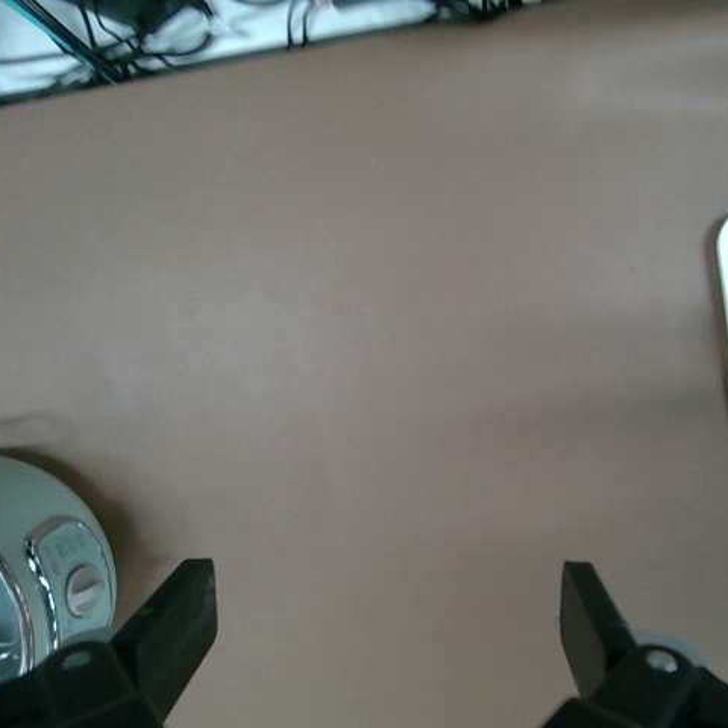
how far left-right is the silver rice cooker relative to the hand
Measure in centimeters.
29.8 cm left
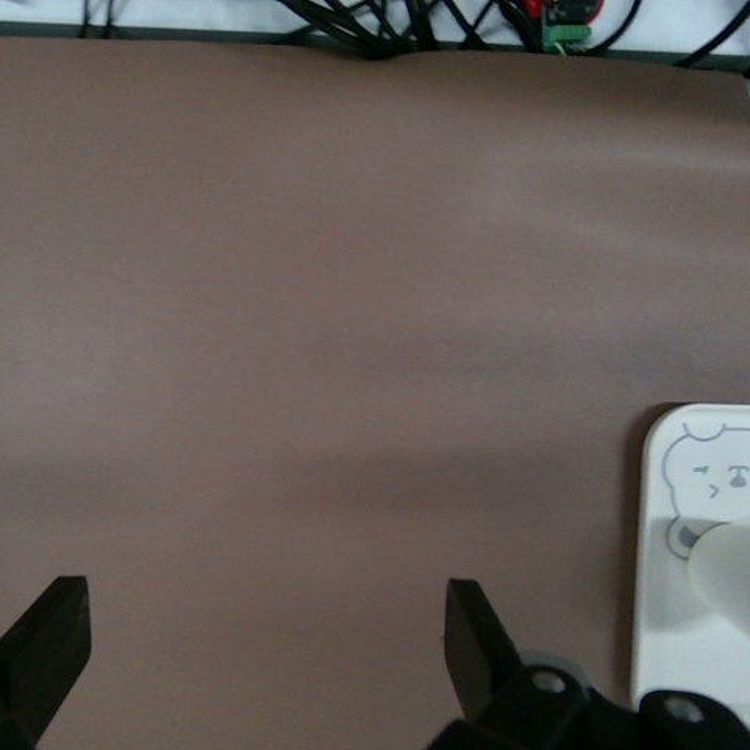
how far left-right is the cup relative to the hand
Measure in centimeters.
26.2 cm right
